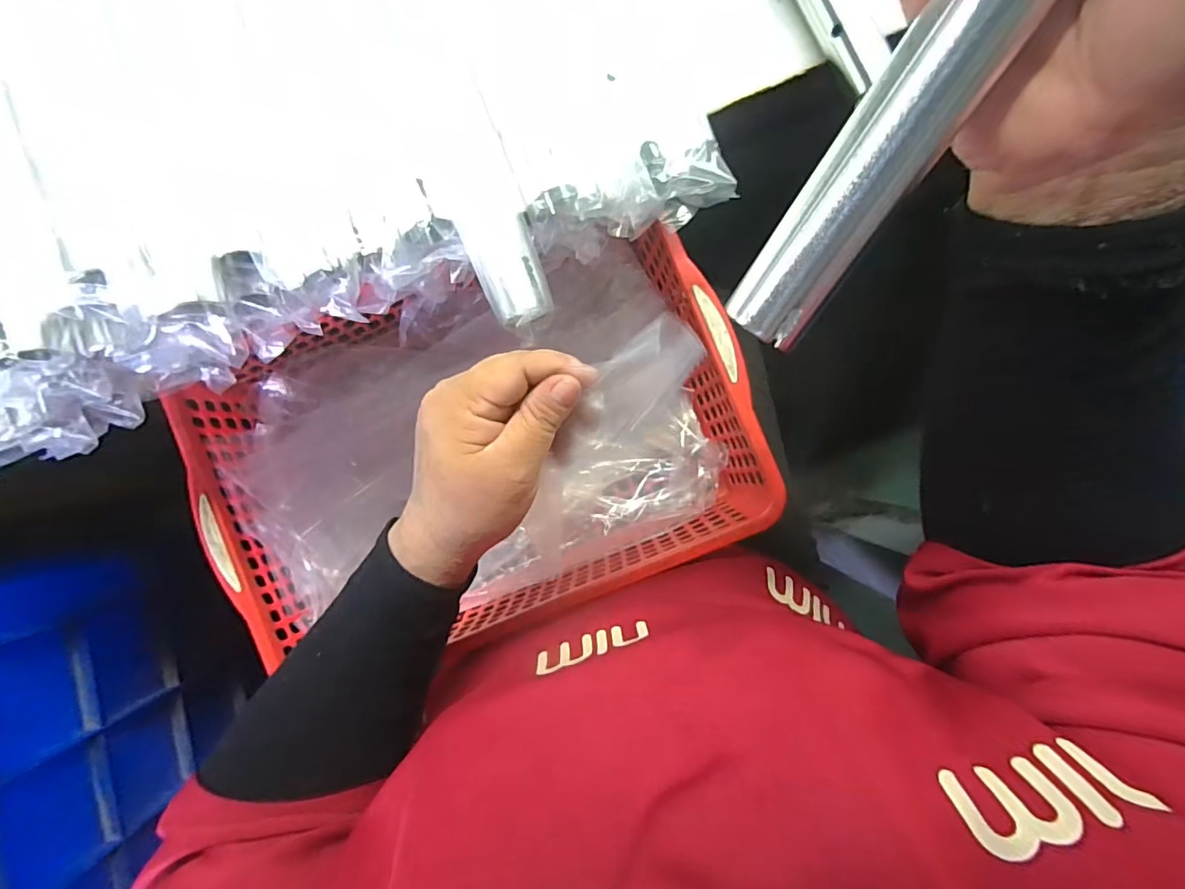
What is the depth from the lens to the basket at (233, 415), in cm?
39.7
